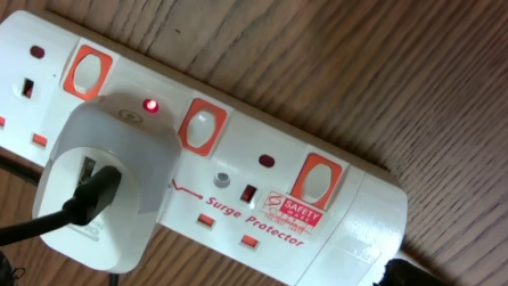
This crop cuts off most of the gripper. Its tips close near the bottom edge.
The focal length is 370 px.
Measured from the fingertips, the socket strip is 7.0 centimeters away.
